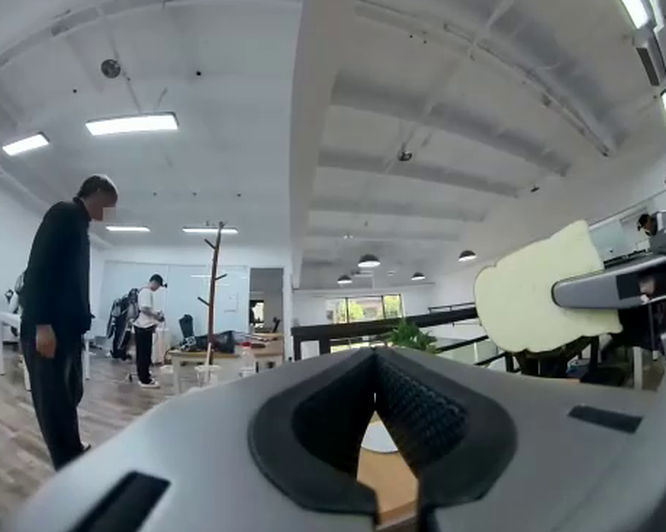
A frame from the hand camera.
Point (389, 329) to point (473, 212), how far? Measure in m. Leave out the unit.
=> 6.33
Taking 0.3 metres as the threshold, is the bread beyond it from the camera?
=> no
